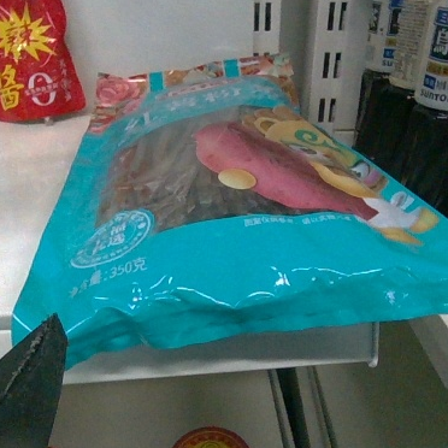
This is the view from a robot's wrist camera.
Would a move to the left bring the gripper in line with the teal snack packet seen at x=211, y=219? -> yes
the depth at the teal snack packet seen at x=211, y=219, in centimeters? -> about 22.7 centimeters
